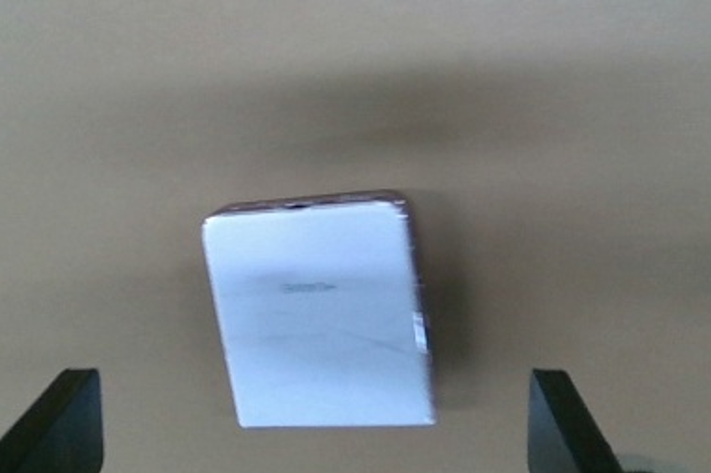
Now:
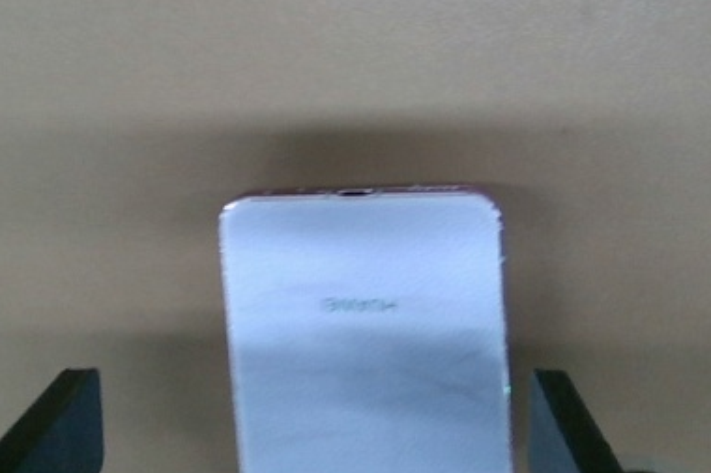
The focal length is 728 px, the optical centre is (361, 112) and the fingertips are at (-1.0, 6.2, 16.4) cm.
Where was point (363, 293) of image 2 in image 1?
[311, 279]
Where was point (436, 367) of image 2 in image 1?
[369, 329]
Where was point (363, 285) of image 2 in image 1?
[311, 273]
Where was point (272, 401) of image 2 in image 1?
[251, 361]
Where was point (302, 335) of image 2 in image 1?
[269, 312]
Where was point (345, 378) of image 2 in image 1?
[302, 341]
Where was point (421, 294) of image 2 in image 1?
[354, 277]
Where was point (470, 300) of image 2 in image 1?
[390, 279]
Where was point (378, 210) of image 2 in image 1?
[317, 218]
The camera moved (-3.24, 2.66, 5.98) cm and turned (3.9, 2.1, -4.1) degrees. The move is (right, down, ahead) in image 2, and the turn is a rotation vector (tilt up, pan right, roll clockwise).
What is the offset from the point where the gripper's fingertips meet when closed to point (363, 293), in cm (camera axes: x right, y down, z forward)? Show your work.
In image 1: (311, 279)
Lens distortion: small
Without the rotation = (311, 279) rotated by (-3.9, -2.1, 4.1) degrees = (269, 328)
Shift in x = 269 − 363 = -94 px
Pixels from centre = 269 − 361 = -92 px
Depth = (focal length × move right − pixels from centre × move ahead) ÷ shift = (728 × (-3.24) − (-92) × 5.98) ÷ (-94) = (-2358.72 − (-550.16)) ÷ (-94) = -1808.56 ÷ (-94) = 19.2 cm
Right of the camera = (x − centre x) × depth ÷ focal length = (363 − 361) × 19.2 ÷ 728 = 0.1 cm
Down from the camera = (y − centre y) × depth ÷ focal length = (293 − 112) × 19.2 ÷ 728 = 4.8 cm
From the fingertips = (right, down, depth) − fingertips = (0.1, 4.8, 19.2) − (-1.0, 6.2, 16.4) = (1.1, -1.4, 2.8) cm
Would closing now pinch that exact spot? no
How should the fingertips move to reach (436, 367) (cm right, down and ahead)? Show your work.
In image 1: (369, 329)
Lens distortion: small
Without the rotation = (369, 329) rotated by (-3.9, -2.1, 4.1) degrees = (324, 383)
Shift in x = 324 − 436 = -112 px
Pixels from centre = 324 − 361 = -37 px
Depth = (focal length × move right − pixels from centre × move ahead) ÷ shift = (728 × (-3.24) − (-37) × 5.98) ÷ (-112) = (-2358.72 − (-221.26)) ÷ (-112) = -2137.46 ÷ (-112) = 19.1 cm
Right of the camera = (x − centre x) × depth ÷ focal length = (436 − 361) × 19.1 ÷ 728 = 2.0 cm
Down from the camera = (y − centre y) × depth ÷ focal length = (367 − 112) × 19.1 ÷ 728 = 6.7 cm
From the fingertips = (right, down, depth) − fingertips = (2.0, 6.7, 19.1) − (-1.0, 6.2, 16.4) = (3.0, 0.5, 2.7) cm
Would closing now pinch that exact spot? no
